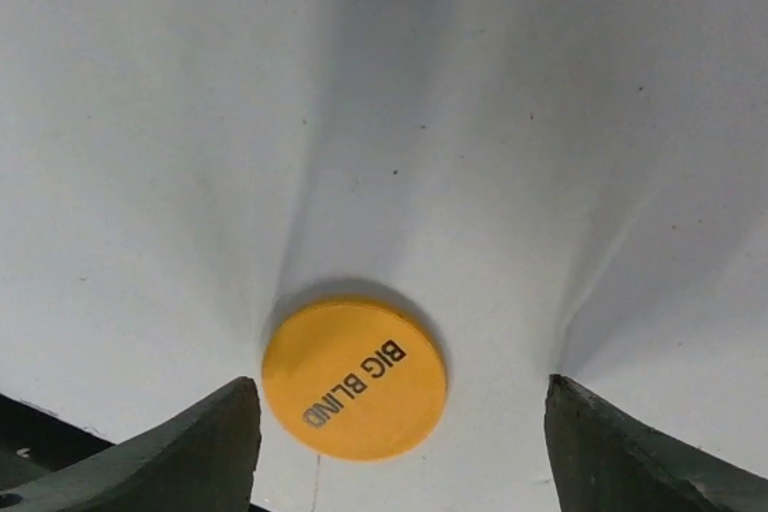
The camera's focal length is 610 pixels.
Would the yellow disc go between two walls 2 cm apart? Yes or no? no
